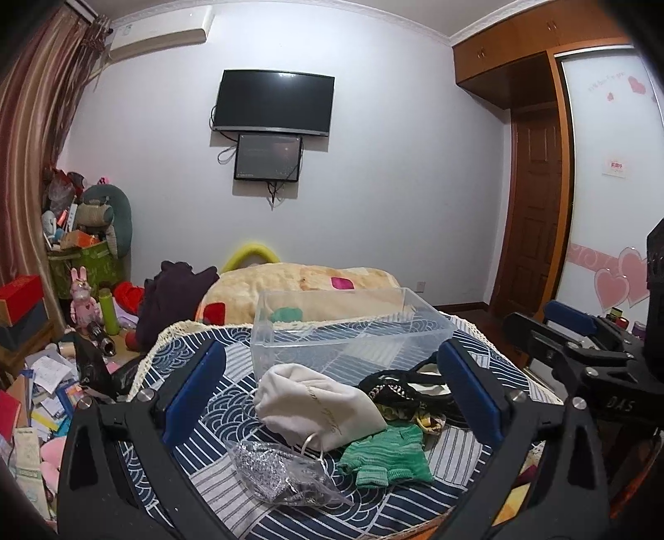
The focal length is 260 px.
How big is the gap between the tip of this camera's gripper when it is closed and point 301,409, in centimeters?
10.3

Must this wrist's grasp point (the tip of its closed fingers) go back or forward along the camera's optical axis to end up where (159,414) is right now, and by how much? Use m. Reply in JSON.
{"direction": "back", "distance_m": 0.075}

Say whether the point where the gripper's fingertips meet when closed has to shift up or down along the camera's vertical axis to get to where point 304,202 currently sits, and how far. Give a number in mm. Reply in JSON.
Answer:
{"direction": "up", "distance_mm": 458}

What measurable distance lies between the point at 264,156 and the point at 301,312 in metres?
1.248

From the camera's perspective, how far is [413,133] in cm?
160.1

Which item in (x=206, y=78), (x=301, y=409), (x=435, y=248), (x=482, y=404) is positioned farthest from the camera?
(x=435, y=248)

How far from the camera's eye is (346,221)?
1.677 m

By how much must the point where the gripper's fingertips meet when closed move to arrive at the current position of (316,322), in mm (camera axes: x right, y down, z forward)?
(-28, 57, 298)

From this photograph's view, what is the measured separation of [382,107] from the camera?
149.5 centimetres

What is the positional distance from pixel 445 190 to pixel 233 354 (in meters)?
1.921

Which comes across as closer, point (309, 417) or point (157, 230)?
point (309, 417)

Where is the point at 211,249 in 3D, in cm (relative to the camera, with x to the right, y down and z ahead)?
(-77.4, -12.8, 151.1)

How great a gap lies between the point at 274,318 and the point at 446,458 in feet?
1.062

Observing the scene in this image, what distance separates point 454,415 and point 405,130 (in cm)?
181.9

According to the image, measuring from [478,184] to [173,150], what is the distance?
7.672ft

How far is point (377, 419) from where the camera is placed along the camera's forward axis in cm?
18.9

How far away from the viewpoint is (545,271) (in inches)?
59.43

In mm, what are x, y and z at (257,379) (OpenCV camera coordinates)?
(-85, 125, 260)

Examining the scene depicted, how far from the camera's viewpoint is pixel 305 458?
16.8 centimetres

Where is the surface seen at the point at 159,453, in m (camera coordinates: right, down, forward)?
(-0.043, 0.046, 0.039)

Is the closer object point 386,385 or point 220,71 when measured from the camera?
point 386,385

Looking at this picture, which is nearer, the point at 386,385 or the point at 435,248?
the point at 386,385

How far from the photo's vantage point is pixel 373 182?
64.60 inches

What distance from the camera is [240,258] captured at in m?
1.546

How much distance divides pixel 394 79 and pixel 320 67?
554 mm

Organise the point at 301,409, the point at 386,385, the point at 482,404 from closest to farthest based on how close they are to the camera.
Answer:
the point at 482,404
the point at 301,409
the point at 386,385

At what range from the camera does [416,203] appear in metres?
1.758
